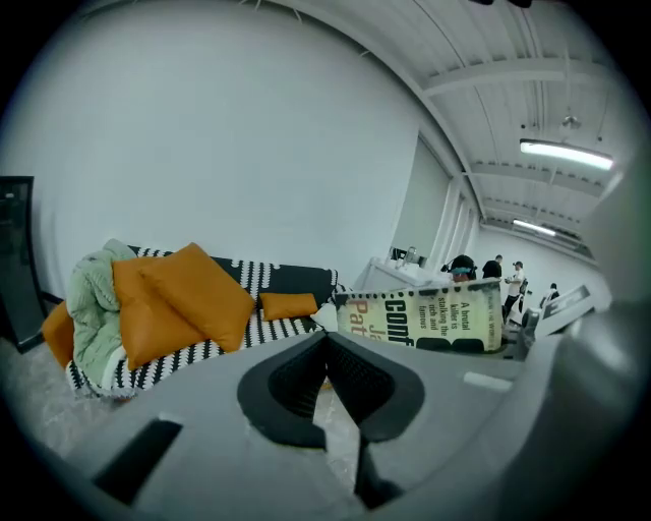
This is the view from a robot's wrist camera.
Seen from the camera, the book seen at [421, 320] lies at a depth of 0.160 meters.
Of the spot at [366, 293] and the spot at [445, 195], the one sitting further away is the spot at [445, 195].
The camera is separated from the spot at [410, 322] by 0.171 meters.
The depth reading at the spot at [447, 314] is 0.139 meters.
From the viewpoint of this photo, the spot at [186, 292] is 0.509 meters away.
